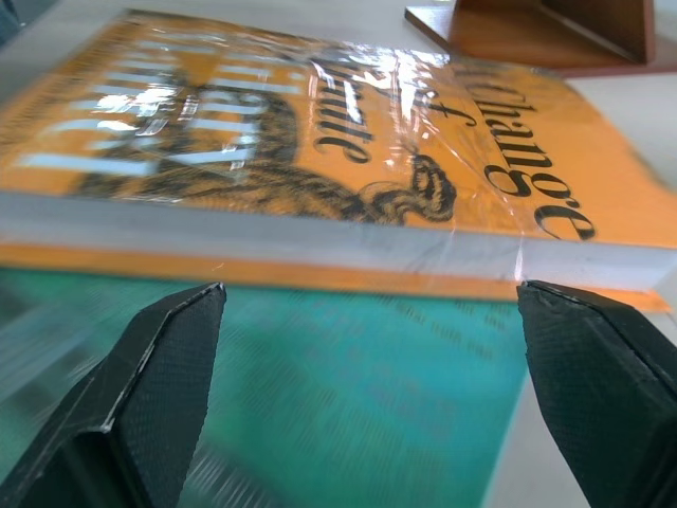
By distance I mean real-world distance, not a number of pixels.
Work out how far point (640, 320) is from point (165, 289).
12.0 centimeters.
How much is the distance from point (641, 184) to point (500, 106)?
7.3 centimeters.
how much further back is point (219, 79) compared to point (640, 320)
11.3 centimeters.
